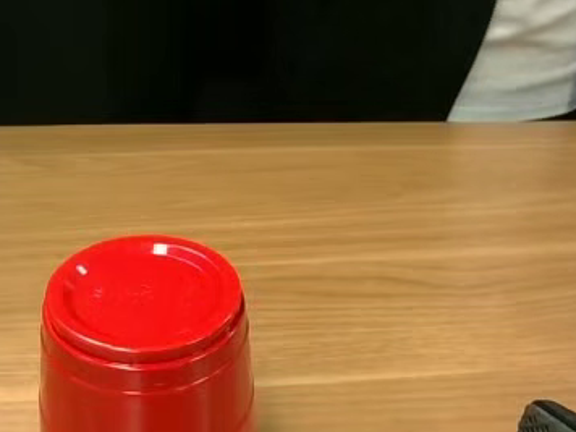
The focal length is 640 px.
Could you tell me how far apart the point at 405,334 and the point at 340,353 really are (inches)? Reply in plain English.
Answer: About 1.7 inches.
Is the point at 405,334 nearer the camera than the point at 115,393, or is it the reverse? Reply in plain English.
Answer: Going with the point at 115,393.
Quick check: how far is the point at 143,277 from the point at 520,345 (inches)? Reply in plain English.
Answer: About 9.7 inches.
